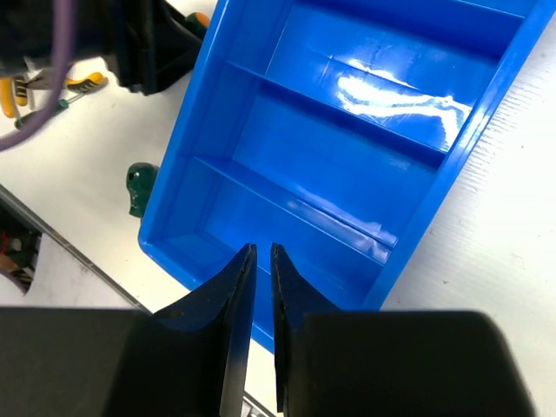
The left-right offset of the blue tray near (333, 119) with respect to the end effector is 5.2 cm right.
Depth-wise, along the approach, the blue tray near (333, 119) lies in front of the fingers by 16.6 cm.
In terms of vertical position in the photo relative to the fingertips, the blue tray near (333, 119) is further up.
